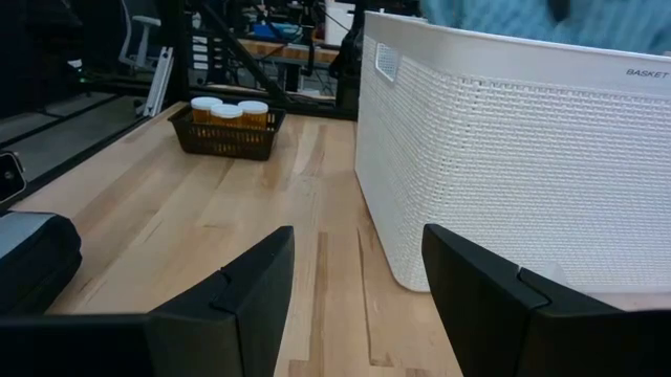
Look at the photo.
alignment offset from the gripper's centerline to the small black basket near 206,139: 7.6 inches to the left, then 2.0 inches down
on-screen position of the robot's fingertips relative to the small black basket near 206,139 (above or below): below
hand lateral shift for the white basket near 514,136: 4.0 inches to the right
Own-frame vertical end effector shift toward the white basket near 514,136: up
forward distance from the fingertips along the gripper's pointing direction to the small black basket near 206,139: 15.1 inches
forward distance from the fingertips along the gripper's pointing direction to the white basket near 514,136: 4.3 inches
